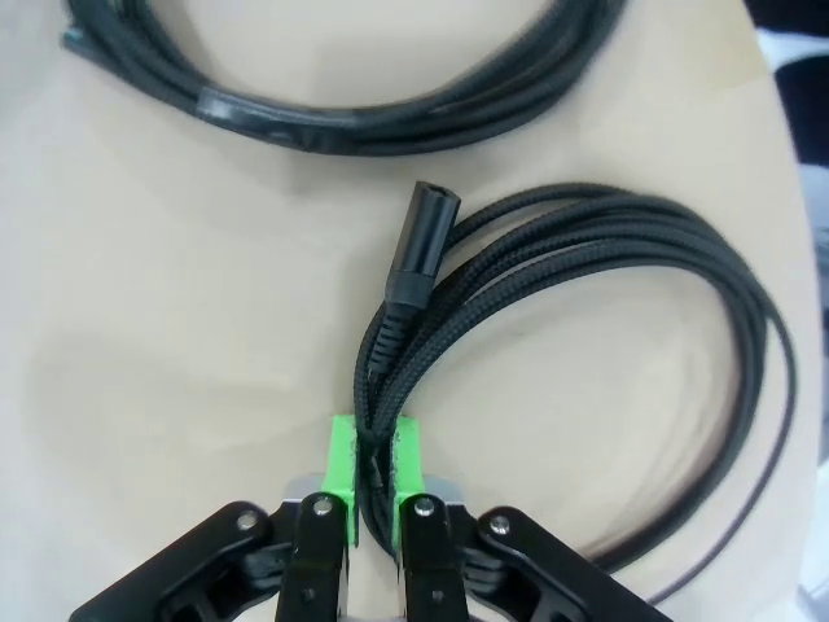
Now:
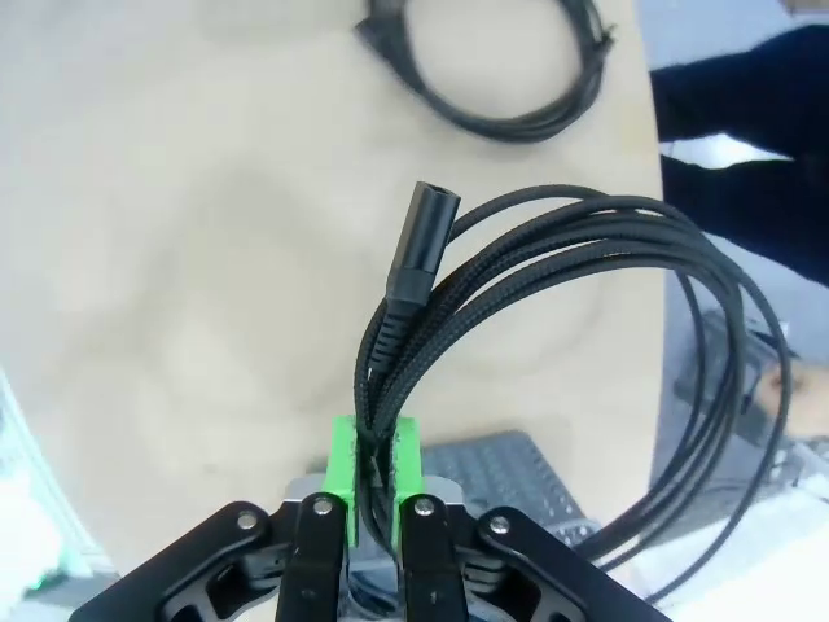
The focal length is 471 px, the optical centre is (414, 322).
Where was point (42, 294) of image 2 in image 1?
out of view
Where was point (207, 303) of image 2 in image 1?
[94, 562]
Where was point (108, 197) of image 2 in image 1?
out of view
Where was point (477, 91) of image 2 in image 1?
[345, 62]
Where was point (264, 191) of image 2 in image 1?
[65, 406]
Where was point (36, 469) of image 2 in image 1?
out of view
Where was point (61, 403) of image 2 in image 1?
out of view
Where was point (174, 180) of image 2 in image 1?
out of view
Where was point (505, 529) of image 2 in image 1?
on the gripper
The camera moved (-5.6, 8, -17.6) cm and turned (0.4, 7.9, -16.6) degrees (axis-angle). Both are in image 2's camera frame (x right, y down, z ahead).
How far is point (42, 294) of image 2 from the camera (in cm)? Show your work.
In image 1: out of view, so can't triangulate
Depth ≈ 30.3 cm
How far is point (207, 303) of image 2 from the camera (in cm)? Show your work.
In image 1: (94, 562)
Lens distortion: too large to triangulate
Depth ≈ 32.2 cm
